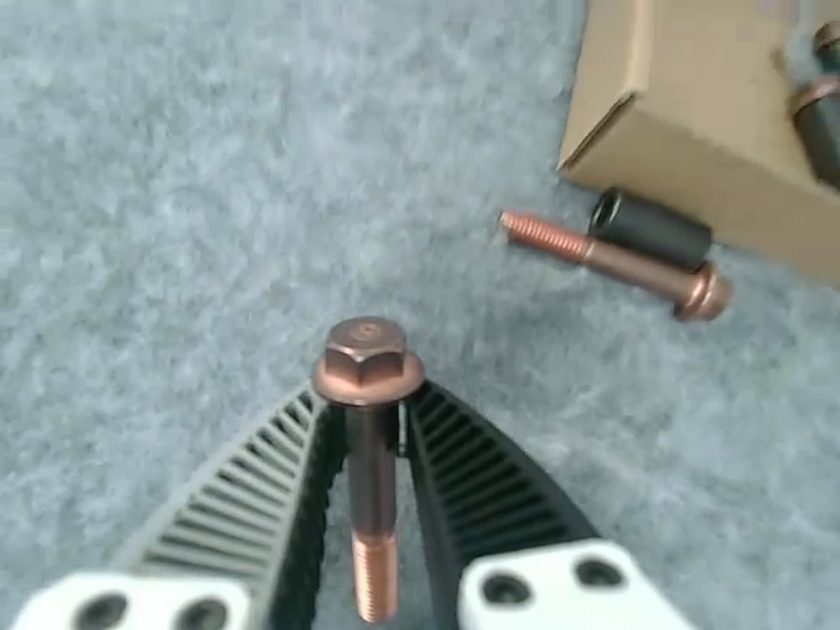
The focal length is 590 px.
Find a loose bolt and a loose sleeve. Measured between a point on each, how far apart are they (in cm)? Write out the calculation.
Loose bolt: pixel (610, 256), depth ≈ 18.6 cm
Loose sleeve: pixel (650, 227), depth ≈ 18.2 cm
Difference in the image plane ≈ 1.4 cm
Depth difference = 18.6 − 18.2 = 0.4 cm
Distance = √(difference in the image plane² + depth difference²) = √(1.4² + 0.4²) = 1.5 cm
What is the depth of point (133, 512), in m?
0.14
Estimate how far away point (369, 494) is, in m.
0.12
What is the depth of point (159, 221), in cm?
16.8
